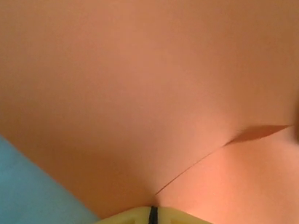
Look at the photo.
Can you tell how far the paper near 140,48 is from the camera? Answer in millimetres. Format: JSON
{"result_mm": 73}
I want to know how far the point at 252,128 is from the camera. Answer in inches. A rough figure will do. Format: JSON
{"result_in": 4}
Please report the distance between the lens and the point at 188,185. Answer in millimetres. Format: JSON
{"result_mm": 94}
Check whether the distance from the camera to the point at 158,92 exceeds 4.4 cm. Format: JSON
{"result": true}
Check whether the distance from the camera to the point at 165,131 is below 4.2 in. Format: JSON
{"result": true}
